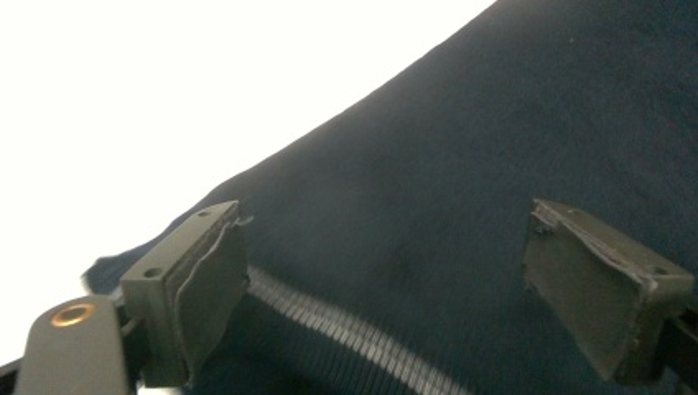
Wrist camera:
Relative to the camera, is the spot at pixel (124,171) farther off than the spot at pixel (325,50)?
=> No.
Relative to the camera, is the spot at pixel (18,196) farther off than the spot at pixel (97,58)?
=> No.
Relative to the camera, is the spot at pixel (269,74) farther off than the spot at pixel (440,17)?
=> No.
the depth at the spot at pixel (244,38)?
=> 239 millimetres.
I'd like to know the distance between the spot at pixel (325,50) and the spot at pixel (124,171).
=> 141 millimetres.
